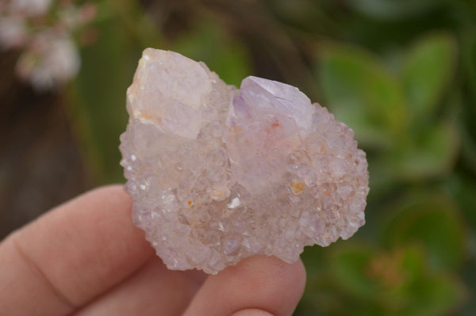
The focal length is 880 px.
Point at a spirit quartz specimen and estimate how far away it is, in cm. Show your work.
Position in the image: (234, 167)
Edges: (127, 127), (362, 215)
Span in the image = sqrt((362 - 127)^2 + (215 - 127)^2) = 251 px
Actual span ≈ 5.0 cm
Distance = focal length * actual span / span in the image = 880 * 5.0 / 251 = 17.5 cm
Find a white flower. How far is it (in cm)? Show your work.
Position in the image: (49, 60)
Edges: (21, 78), (74, 45)
Span in the image = sqrt((74 - 21)^2 + (78 - 45)^2) = 62 px
Actual span ≈ 1.7 cm
Distance = focal length * actual span / span in the image = 880 * 1.7 / 62 = 24.1 cm
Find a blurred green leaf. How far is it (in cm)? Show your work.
Position in the image: (362, 94)
Edges: (327, 46), (396, 138)
Span in the image = sqrt((396 - 327)^2 + (138 - 46)^2) = 115 px
Actual span ≈ 3.2 cm
Distance = focal length * actual span / span in the image = 880 * 3.2 / 115 = 24.5 cm
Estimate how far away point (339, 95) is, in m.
0.255
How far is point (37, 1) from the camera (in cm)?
23.0
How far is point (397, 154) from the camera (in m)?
0.239
